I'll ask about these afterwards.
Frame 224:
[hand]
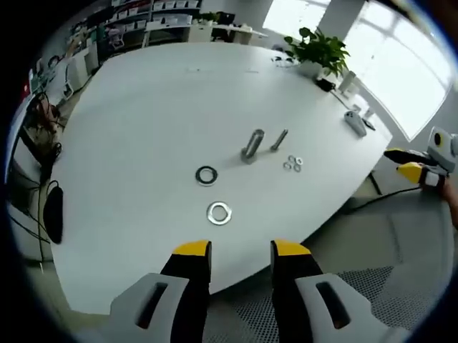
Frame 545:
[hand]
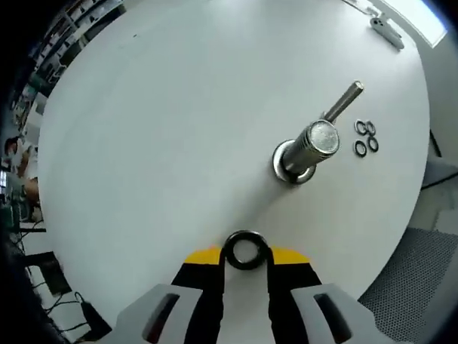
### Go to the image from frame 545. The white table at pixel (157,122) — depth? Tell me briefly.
Roughly 15.6 cm from the viewpoint.

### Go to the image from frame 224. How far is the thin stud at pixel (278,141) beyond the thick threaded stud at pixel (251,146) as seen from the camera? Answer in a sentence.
The thin stud at pixel (278,141) sits 4.0 cm further back.

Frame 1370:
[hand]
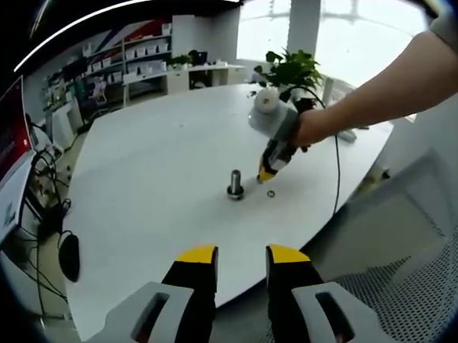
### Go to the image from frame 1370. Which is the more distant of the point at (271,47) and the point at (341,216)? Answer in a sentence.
The point at (271,47) is further.

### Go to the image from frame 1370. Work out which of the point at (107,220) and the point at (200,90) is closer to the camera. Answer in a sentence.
That would be the point at (107,220).

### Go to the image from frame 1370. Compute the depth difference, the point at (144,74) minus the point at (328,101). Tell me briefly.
Looks like 146.6 cm.

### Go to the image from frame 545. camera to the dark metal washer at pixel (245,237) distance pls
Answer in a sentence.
I'd estimate 12.3 cm.

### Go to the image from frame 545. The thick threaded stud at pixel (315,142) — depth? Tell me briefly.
6.6 cm from the camera.

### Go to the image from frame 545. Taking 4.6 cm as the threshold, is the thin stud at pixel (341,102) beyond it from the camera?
yes

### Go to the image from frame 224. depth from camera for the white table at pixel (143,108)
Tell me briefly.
28.9 cm, roughly.

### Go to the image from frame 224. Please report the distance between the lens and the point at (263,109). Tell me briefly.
About 38.0 cm from the camera.

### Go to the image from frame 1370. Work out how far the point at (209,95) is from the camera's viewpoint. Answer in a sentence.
The camera is 98.3 cm from the point at (209,95).

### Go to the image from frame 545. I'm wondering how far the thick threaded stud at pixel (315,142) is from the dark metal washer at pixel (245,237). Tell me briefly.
Close to 9.2 cm.

